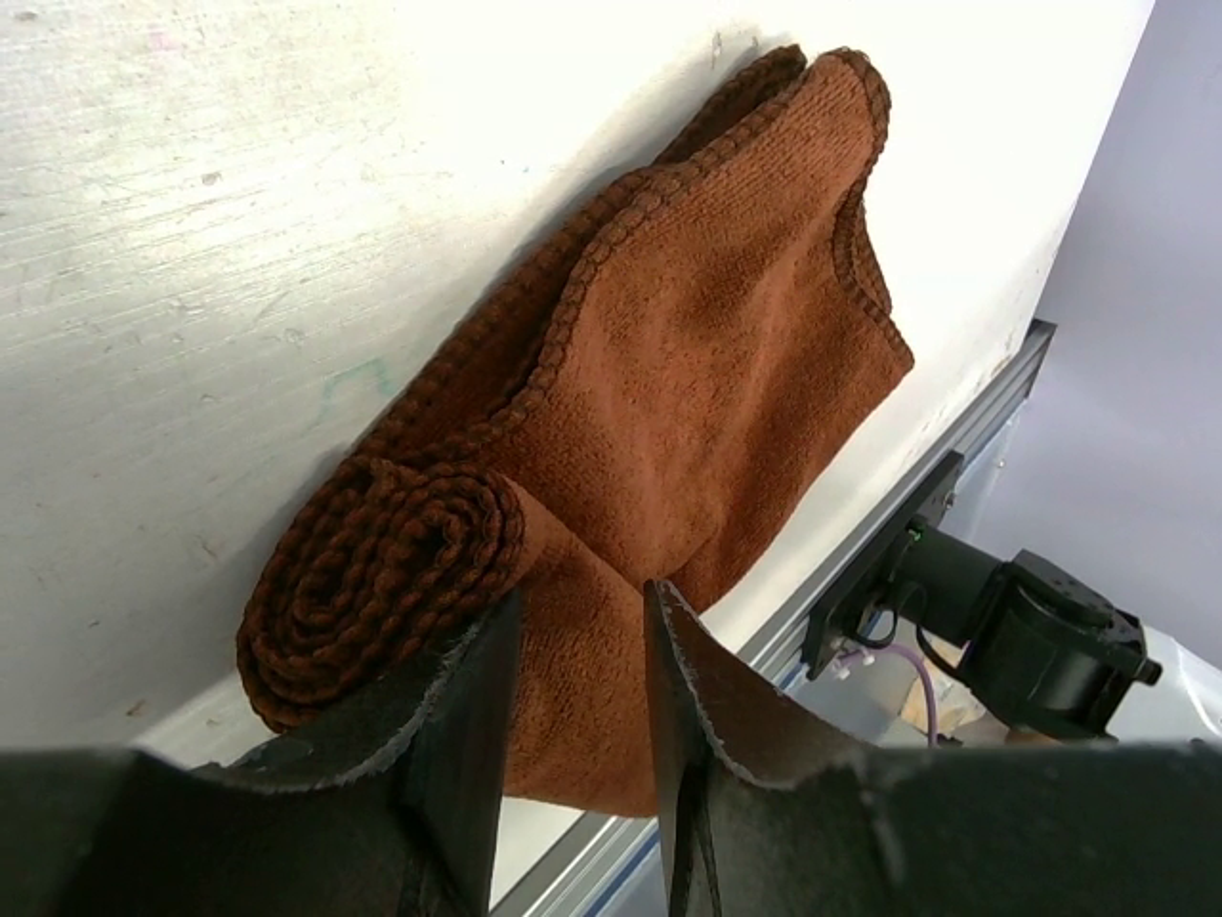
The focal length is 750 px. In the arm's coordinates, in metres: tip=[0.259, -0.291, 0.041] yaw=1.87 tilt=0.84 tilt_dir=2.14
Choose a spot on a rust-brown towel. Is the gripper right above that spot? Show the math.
Rust-brown towel: at (625, 421)
Where the gripper would land: (562, 574)
Error right in the image ≈ 0.032 m
Error up in the image ≈ 0.016 m
Image right, in the arm's axes = (cos(yaw), sin(yaw)) = (cos(1.87), sin(1.87)) = (-0.295, 0.956)
Image up, in the arm's axes = (-sin(yaw), cos(yaw)) = (-0.956, -0.295)
Move = error right · image right + error up · image up = 0.032 · (-0.295, 0.956) + 0.016 · (-0.956, -0.295) = (-0.025, 0.026) m
Target = tip + move = (0.259, -0.291) + (-0.025, 0.026) = (0.234, -0.265) m
Distance to move = √((-0.025)² + 0.026²) = 0.036 m
Lined up (within 0.02 m)? 0.036 ≥ 0.02, so no
